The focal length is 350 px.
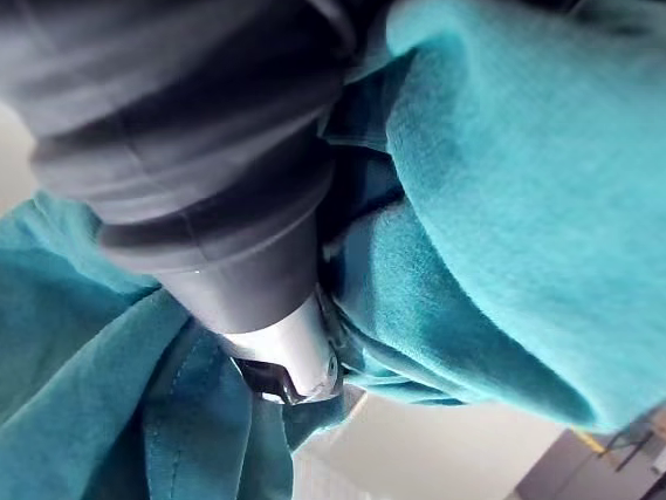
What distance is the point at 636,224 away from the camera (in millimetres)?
48

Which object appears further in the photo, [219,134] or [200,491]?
[200,491]

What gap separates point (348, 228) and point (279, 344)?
0.028 metres

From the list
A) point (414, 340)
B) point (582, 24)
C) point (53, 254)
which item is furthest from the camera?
point (53, 254)

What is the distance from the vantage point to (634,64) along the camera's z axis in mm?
43

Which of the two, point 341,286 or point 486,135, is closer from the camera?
point 486,135

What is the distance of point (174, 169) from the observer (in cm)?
5.4

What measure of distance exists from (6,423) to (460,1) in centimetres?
11.0

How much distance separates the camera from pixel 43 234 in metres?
0.095

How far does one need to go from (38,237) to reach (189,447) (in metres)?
0.073

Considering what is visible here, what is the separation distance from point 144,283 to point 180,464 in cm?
4.3

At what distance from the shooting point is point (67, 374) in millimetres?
74

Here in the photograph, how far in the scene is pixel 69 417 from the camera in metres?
0.069

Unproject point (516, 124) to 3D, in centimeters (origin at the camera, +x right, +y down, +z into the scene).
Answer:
(2.5, -1.7, 4.9)

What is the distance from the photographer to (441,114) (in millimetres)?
55

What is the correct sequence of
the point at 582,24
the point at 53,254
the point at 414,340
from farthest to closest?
the point at 53,254 > the point at 414,340 > the point at 582,24

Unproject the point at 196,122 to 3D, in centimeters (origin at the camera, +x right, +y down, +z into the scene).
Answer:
(-2.0, -1.8, 5.1)

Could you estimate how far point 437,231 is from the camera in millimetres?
61

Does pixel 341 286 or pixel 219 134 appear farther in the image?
pixel 341 286

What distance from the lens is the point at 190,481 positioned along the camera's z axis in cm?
7.3

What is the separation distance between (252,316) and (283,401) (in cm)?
3.1

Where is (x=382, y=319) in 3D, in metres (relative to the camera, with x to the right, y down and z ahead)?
(0.010, 0.014, 0.070)

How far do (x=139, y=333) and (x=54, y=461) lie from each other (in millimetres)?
30
